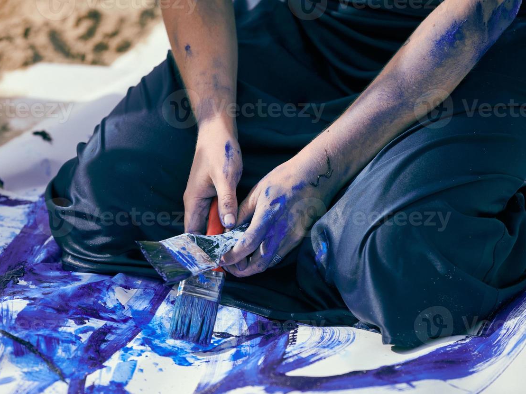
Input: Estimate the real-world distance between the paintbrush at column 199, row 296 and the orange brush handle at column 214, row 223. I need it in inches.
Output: It's about 4.0 inches.
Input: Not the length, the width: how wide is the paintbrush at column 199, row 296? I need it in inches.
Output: Somewhere near 1.8 inches.
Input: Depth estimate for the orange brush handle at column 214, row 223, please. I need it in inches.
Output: 42.3 inches from the camera.
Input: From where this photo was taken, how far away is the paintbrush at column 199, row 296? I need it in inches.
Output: 40.0 inches or so.
